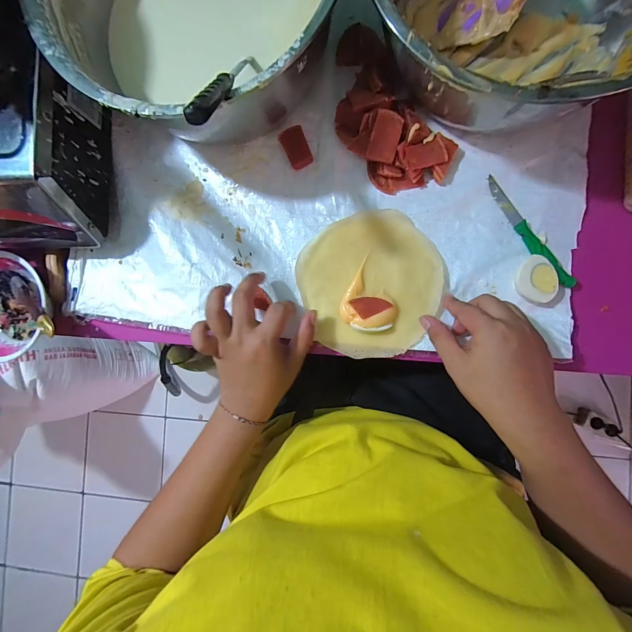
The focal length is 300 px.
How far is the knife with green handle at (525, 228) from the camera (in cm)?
33.7
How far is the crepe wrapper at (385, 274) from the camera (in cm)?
35.5
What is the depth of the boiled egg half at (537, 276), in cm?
33.1
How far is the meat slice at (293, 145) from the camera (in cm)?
36.7
